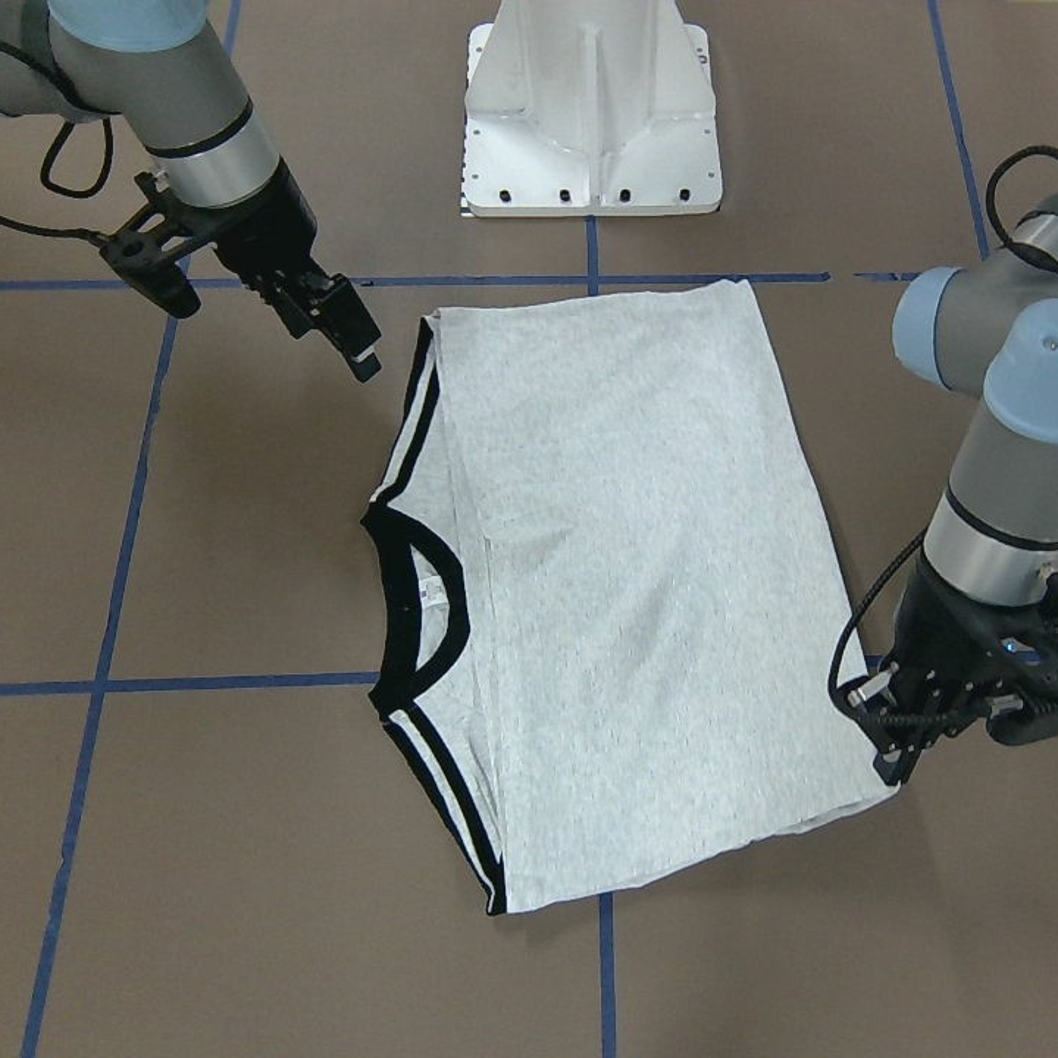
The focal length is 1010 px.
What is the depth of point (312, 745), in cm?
79.8
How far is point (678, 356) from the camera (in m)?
0.946
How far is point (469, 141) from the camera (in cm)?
105.2
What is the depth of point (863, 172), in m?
1.073
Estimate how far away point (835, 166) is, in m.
1.072
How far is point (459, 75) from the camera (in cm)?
108.8
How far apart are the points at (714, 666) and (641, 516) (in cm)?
14.9
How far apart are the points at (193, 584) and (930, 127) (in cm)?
88.2
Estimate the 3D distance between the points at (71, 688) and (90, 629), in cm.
4.9
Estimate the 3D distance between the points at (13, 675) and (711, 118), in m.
0.837
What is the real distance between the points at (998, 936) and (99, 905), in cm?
66.7
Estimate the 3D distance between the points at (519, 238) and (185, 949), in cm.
69.1
